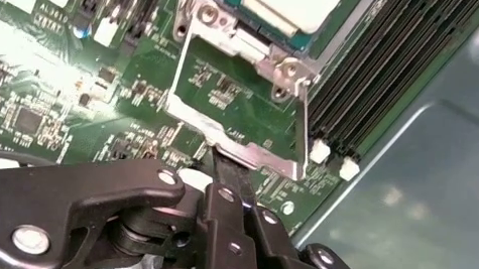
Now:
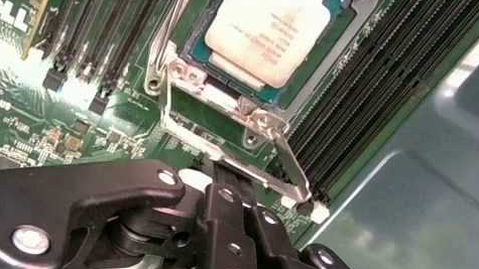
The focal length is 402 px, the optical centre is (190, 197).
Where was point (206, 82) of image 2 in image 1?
[237, 27]
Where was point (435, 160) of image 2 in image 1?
[472, 108]
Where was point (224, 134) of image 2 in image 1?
[252, 86]
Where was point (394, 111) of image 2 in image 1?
[427, 62]
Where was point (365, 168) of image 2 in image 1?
[395, 124]
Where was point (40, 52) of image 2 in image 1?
out of view
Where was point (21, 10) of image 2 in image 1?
out of view
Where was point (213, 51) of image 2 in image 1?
out of view
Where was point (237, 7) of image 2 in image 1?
out of view
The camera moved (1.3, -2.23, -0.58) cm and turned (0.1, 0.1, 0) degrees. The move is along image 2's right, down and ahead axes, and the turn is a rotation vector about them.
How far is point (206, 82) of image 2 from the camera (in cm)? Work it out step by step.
Same point in image 1: (237, 27)
Lens distortion: small
Corrected for the turn = (237, 27) rotated by (-0.1, -0.1, 0) degrees = (236, 28)
Disparity in y = 28 - 82 = -54 px
Pixels from centre = 28 - 197 = -169 px
Depth = (focal length · move down - pixels from centre · move ahead) / disparity = (402 · (-2.23) - (-169) · (-0.58)) / (-54) = (-896.46 - 98.02) / (-54) = -994.48 / (-54) = 18.4 cm
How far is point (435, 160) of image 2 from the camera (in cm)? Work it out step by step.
Same point in image 1: (472, 108)
Lens distortion: small
Corrected for the turn = (472, 108) rotated by (-0.1, -0.1, 0) degrees = (471, 109)
Disparity in y = 109 - 160 = -51 px
Pixels from centre = 109 - 197 = -88 px
Depth = (focal length · move down - pixels from centre · move ahead) / disparity = (402 · (-2.23) - (-88) · (-0.58)) / (-51) = (-896.46 - 51.04) / (-51) = -947.5 / (-51) = 18.6 cm
